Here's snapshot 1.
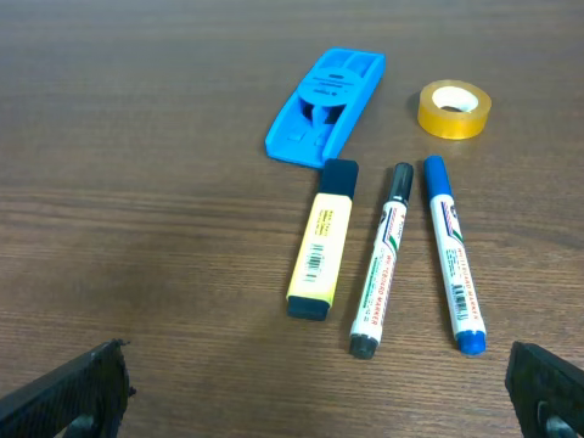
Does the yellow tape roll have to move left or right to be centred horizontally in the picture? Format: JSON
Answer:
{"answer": "left"}
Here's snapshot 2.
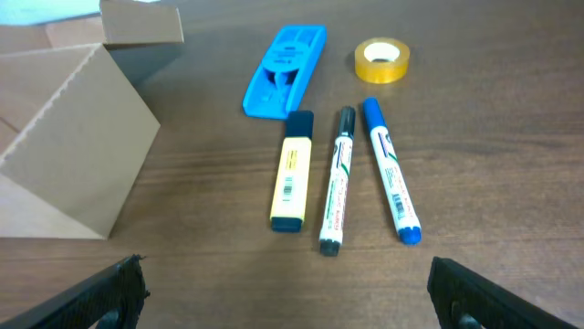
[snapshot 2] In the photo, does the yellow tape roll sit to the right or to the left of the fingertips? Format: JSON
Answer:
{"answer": "right"}
